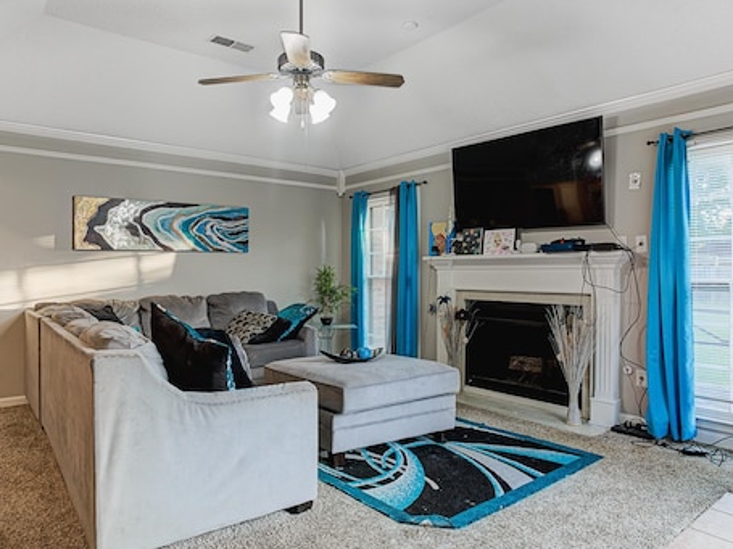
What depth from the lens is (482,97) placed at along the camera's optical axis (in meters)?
4.50

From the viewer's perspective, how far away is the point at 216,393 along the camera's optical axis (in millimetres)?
2187

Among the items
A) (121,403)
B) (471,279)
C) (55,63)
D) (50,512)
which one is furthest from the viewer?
(471,279)

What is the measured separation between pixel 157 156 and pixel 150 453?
392cm

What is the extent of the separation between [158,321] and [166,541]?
91 centimetres

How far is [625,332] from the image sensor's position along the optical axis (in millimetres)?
3967

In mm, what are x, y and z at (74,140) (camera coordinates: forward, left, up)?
(4639, 2668, 1221)

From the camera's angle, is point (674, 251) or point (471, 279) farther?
point (471, 279)

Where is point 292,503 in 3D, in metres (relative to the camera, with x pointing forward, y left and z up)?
(2.38, 0.34, -1.06)

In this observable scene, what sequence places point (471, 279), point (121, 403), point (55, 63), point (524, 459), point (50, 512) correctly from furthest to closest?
1. point (471, 279)
2. point (55, 63)
3. point (524, 459)
4. point (50, 512)
5. point (121, 403)

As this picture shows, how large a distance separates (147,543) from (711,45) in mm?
4104

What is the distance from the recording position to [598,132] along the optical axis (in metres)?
4.03

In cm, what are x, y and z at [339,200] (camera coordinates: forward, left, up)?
(662, 36, 95)

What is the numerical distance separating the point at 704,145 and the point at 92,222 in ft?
16.3

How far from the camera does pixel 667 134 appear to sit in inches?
145

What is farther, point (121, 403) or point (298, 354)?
point (298, 354)

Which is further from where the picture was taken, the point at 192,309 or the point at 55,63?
the point at 192,309

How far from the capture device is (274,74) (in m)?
3.06

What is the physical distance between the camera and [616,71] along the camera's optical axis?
12.3ft

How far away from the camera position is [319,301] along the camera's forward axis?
20.6 ft

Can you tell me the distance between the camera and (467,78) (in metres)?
4.35

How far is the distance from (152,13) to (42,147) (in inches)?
70.8

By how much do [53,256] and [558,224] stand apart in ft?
14.3
